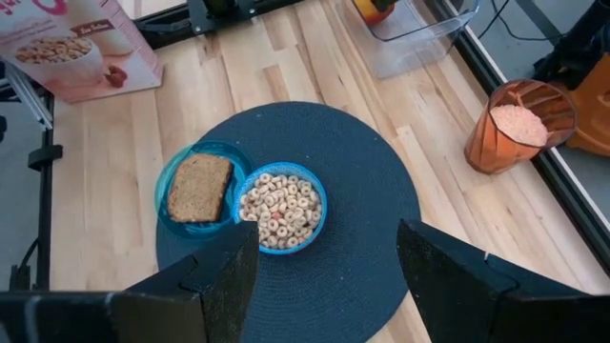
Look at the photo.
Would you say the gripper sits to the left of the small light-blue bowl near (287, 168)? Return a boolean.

False

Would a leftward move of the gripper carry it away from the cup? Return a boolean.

True

